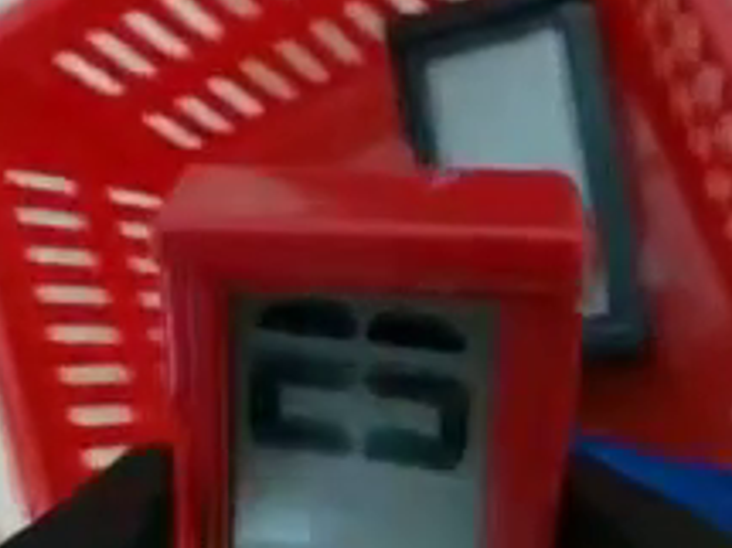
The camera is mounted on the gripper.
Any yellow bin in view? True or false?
false

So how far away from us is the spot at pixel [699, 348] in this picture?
The camera is 17.9 centimeters from the spot at pixel [699, 348].

